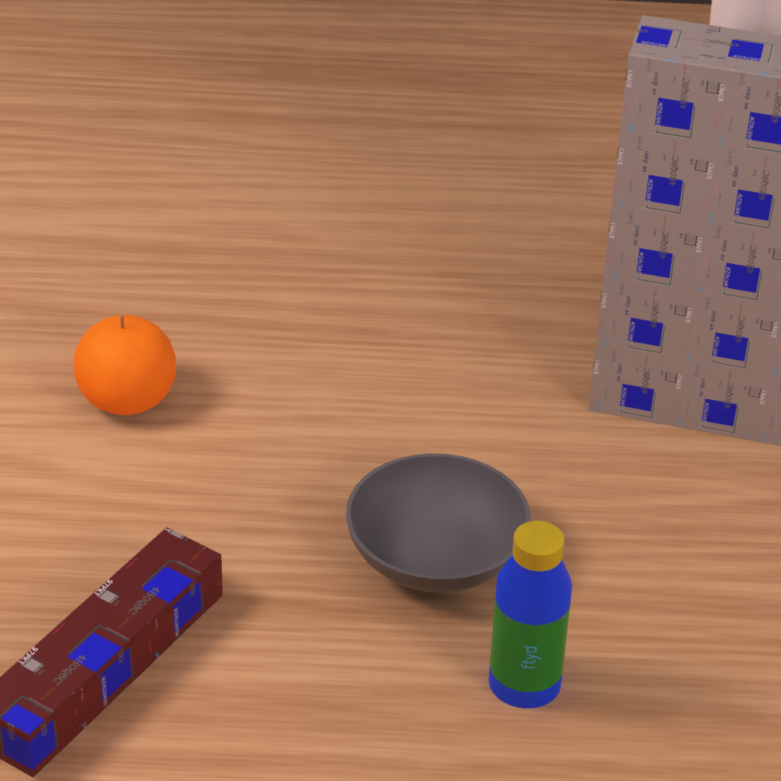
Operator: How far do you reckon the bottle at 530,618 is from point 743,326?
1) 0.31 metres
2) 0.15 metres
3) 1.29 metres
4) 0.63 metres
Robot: 1
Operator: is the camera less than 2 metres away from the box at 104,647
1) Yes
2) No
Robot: 1
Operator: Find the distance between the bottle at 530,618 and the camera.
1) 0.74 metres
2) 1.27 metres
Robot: 2
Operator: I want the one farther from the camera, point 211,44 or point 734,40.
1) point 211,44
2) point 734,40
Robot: 1
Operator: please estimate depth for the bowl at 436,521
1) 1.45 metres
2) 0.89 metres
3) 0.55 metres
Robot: 1
